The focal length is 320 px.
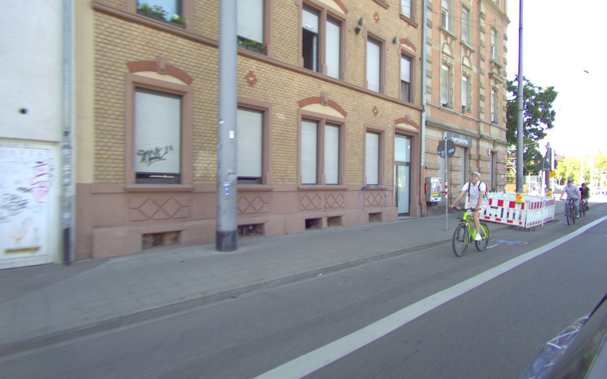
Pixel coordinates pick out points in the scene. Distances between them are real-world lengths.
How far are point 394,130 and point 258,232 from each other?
22.5 ft

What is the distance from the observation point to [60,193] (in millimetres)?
5616

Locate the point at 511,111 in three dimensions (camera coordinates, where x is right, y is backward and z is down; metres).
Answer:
(16.28, -25.36, -5.86)

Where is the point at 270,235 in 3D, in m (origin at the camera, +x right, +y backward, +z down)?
(-0.87, -8.52, 1.16)

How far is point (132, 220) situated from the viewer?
642 centimetres

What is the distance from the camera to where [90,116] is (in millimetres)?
5876

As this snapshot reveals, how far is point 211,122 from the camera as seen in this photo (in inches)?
294

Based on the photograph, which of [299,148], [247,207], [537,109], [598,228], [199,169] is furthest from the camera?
[537,109]

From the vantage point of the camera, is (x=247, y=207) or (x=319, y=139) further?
(x=319, y=139)

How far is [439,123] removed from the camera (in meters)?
14.5

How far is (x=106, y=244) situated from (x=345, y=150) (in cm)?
719

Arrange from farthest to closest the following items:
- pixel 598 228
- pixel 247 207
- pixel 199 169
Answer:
1. pixel 598 228
2. pixel 247 207
3. pixel 199 169

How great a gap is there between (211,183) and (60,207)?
9.39 ft

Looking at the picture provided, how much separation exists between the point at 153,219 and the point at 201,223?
3.39 feet

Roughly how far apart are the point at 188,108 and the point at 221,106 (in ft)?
3.06

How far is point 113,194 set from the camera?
618cm

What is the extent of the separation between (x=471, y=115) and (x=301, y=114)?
38.9 feet

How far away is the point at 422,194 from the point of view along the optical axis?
13841mm

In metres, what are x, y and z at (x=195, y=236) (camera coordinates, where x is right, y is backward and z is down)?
(-2.41, -7.19, 1.02)

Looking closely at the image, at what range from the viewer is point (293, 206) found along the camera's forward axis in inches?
362

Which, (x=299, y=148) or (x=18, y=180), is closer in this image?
(x=18, y=180)

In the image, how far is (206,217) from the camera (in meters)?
7.47
